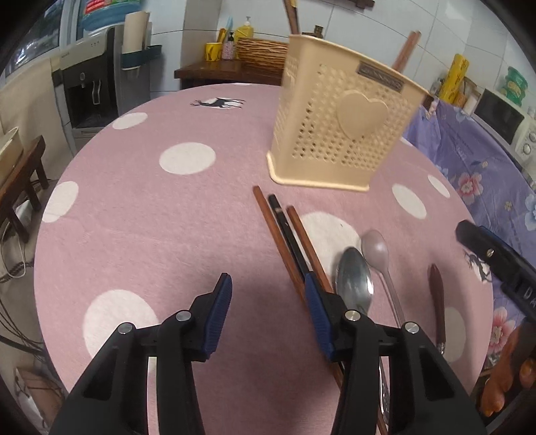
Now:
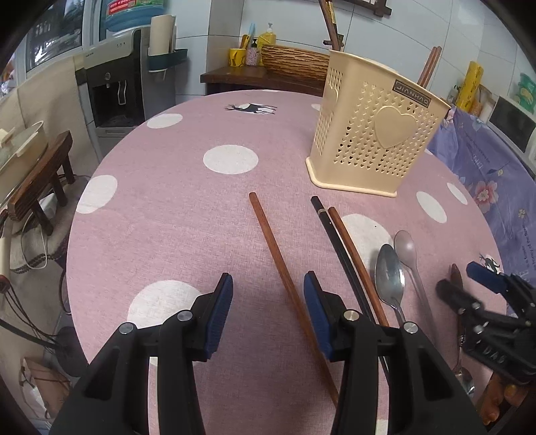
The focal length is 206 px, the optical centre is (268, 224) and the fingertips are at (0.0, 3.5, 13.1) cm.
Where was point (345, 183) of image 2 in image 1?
[307, 179]
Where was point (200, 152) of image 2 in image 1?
[158, 153]
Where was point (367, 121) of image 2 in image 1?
[328, 109]
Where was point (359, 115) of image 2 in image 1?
[318, 103]
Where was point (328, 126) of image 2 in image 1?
[285, 117]
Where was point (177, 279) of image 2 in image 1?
[125, 289]
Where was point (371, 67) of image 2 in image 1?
[330, 48]
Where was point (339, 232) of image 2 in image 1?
[297, 233]
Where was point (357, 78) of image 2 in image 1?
[315, 61]
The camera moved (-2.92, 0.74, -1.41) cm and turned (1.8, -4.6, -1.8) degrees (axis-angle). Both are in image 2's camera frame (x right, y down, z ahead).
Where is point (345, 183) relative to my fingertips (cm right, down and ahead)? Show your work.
In image 1: (307, 179)
Lens distortion: too large to triangulate
Depth by eye: about 23.5 cm
Right of the camera: about 9.3 cm
Down from the camera: about -4.9 cm
Offset = (right, down, depth) - fingertips = (9.3, -4.9, 23.5) - (0.0, 3.5, 13.1) = (9.3, -8.4, 10.4) cm
Is that point where the fingertips would close? no
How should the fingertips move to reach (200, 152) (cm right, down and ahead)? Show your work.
In image 1: (158, 153)
Lens distortion: too large to triangulate
Depth by eye: about 25.3 cm
Right of the camera: about -9.1 cm
Down from the camera: about -9.6 cm
Offset = (right, down, depth) - fingertips = (-9.1, -9.6, 25.3) - (0.0, 3.5, 13.1) = (-9.1, -13.1, 12.2) cm
Is that point where the fingertips would close? no
